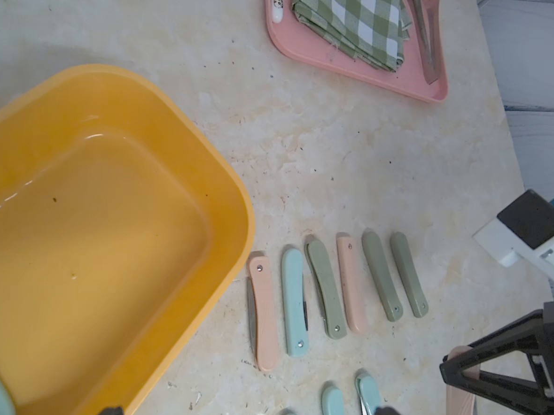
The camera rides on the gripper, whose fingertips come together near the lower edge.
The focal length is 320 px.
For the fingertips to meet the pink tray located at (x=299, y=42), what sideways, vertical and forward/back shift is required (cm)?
right 7.6, up 10.8 and forward 36.8
